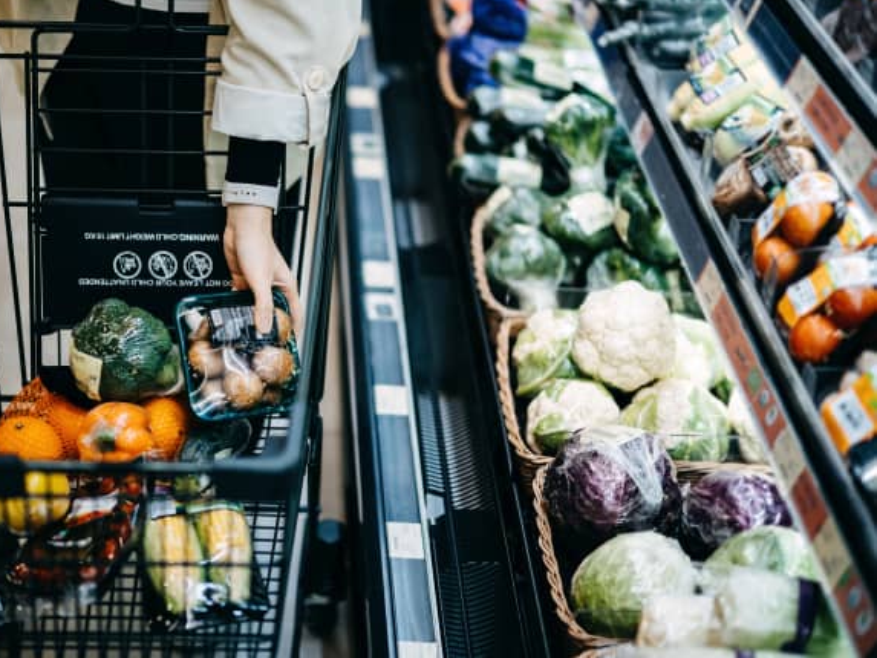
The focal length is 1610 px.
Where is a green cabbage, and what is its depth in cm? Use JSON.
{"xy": [628, 580], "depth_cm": 190.3}
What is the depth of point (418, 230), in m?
2.874
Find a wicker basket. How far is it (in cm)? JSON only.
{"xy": [539, 458], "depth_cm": 216.5}
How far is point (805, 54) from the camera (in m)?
1.910
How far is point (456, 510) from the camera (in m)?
2.308
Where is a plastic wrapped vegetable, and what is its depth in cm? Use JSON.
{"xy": [611, 485], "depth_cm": 199.9}
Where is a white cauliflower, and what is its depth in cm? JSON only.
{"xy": [625, 335], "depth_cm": 226.7}
